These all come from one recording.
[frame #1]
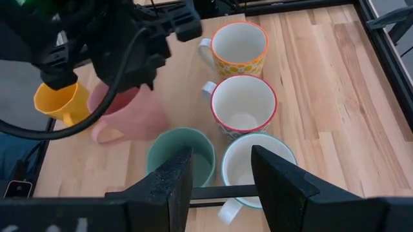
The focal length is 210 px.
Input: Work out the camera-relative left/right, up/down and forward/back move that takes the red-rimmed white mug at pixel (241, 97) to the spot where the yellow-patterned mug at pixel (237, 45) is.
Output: 0.3 centimetres left, then 9.0 centimetres up, then 2.5 centimetres forward
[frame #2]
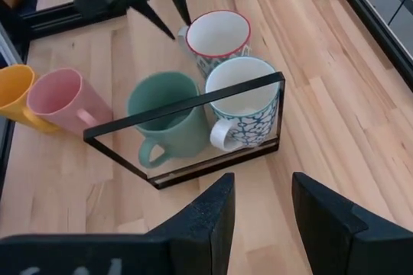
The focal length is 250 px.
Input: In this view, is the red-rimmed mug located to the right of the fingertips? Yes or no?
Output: no
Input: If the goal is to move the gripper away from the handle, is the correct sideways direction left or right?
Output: right
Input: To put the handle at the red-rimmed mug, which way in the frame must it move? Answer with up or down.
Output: up
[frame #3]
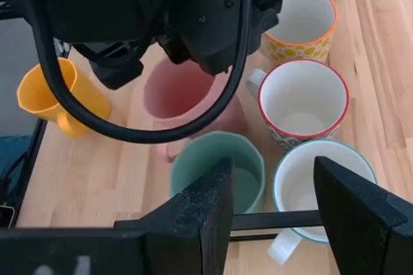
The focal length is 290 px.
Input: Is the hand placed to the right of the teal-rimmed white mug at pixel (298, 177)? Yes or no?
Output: no
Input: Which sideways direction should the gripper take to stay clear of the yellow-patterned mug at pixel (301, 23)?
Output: left
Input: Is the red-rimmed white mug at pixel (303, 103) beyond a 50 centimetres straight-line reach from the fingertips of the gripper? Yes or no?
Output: no
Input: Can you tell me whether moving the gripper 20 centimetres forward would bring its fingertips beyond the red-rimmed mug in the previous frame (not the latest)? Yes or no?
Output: no
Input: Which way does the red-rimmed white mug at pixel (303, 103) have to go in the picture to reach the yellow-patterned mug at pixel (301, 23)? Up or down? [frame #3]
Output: up
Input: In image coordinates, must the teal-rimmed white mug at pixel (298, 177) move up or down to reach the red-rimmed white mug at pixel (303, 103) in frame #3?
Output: up
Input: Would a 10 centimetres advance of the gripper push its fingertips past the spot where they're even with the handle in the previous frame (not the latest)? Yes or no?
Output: no
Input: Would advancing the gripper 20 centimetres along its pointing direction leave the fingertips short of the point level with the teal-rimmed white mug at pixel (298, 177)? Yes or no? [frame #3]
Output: no
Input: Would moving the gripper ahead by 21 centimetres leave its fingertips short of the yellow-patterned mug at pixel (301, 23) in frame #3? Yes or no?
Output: yes
